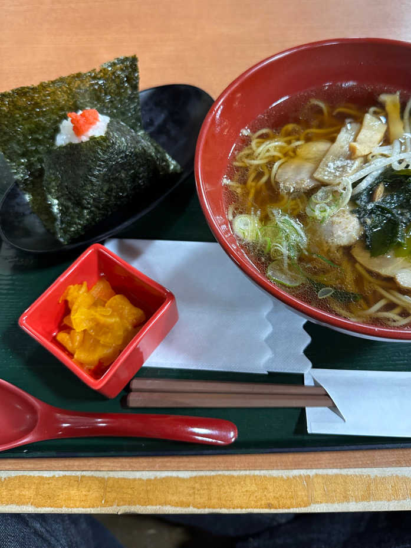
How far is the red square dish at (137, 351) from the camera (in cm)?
32.6
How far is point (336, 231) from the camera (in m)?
0.335
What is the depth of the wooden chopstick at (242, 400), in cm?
31.7
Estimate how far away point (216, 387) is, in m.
0.321
